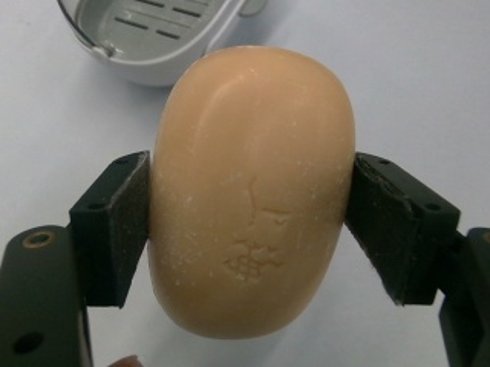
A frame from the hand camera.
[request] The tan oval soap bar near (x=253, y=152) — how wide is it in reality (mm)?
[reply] Maybe 56 mm.
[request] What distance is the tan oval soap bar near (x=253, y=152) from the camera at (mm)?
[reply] Looks like 83 mm.
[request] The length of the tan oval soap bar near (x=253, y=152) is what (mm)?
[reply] Around 82 mm long.
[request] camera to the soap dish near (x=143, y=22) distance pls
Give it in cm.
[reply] Approximately 19.8 cm.
